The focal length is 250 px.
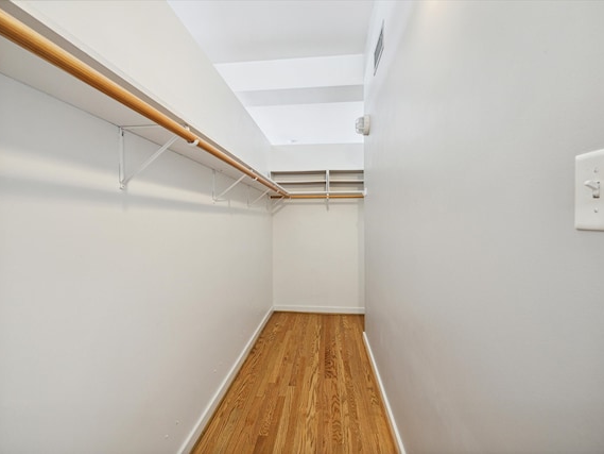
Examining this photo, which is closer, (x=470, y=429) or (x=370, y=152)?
(x=470, y=429)

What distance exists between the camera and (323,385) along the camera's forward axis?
1877mm

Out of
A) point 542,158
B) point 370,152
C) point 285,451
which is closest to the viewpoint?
point 542,158

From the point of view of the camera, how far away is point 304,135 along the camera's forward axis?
4065mm

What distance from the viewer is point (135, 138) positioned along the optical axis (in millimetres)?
959

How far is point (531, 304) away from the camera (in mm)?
471

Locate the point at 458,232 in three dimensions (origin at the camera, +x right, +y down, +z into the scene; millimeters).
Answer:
(439, 15, 733)

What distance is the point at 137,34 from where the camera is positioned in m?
0.87

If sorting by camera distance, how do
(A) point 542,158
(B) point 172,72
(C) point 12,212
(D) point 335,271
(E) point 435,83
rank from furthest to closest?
(D) point 335,271, (B) point 172,72, (E) point 435,83, (C) point 12,212, (A) point 542,158

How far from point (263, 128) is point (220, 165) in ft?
8.15

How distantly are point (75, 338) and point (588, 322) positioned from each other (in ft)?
3.69

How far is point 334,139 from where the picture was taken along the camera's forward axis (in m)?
4.32

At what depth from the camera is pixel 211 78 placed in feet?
4.74

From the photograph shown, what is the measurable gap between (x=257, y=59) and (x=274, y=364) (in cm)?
277

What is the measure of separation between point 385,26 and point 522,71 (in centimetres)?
137

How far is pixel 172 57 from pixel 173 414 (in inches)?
63.1

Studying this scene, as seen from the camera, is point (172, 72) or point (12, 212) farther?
point (172, 72)

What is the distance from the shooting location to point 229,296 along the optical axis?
1.87m

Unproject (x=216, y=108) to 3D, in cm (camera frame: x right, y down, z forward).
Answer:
(-52, -71, 152)

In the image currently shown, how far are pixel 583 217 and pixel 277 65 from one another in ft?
8.58

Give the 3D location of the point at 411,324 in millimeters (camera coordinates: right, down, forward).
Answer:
(468, 421, 1111)

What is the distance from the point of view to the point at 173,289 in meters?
1.17

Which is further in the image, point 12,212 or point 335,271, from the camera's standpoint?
point 335,271
